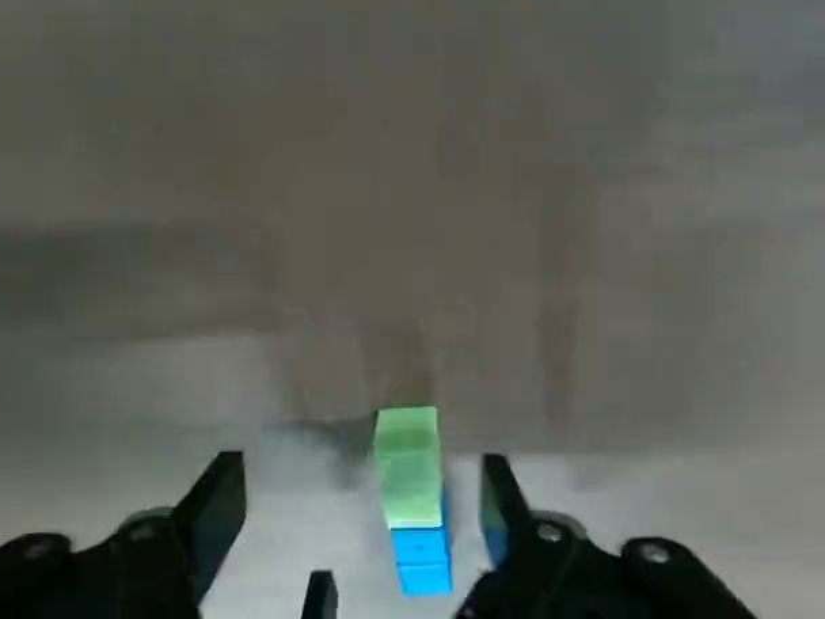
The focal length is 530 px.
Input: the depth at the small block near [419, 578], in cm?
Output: 18.4
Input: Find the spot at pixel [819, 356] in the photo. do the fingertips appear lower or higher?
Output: lower
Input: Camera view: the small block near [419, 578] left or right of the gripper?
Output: right
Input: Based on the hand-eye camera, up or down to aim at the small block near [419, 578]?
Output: down
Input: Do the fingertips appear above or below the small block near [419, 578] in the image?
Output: above
